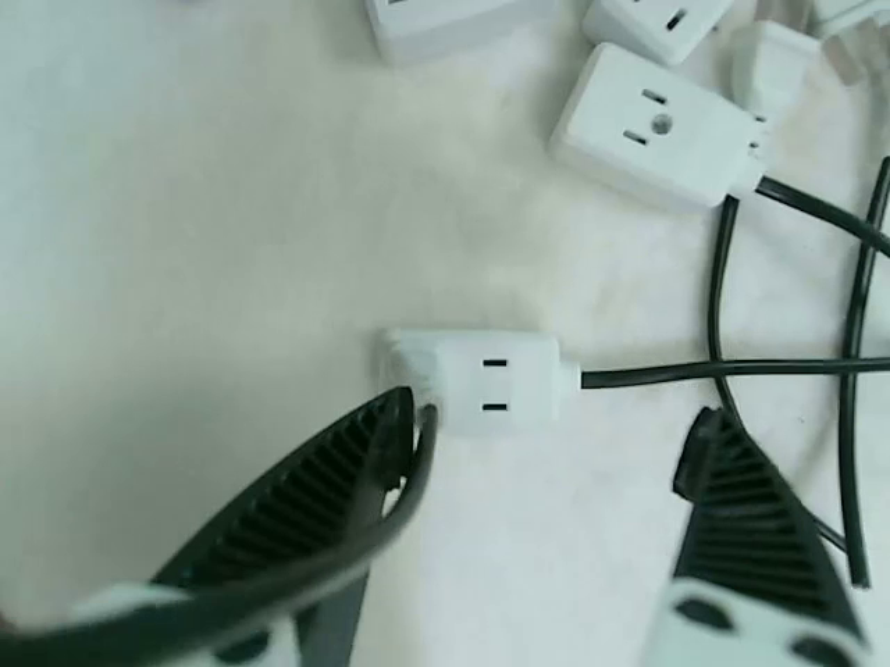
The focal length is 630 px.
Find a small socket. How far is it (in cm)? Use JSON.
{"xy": [494, 382], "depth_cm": 17.3}
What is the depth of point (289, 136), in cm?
18.0
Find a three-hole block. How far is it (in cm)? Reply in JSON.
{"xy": [668, 132], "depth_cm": 16.7}
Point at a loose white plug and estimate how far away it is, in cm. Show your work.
Position in the image: (772, 63)
Edge pixels: (731, 58), (801, 90)
Size in the image = √((801 − 731)² + (90 − 58)²) = 77 px
True size ≈ 2.2 cm
Depth = focal length × true size ÷ size in the image = 630 × 2.2 ÷ 77 = 18.0 cm
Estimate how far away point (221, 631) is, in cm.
6.9
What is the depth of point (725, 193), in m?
0.168
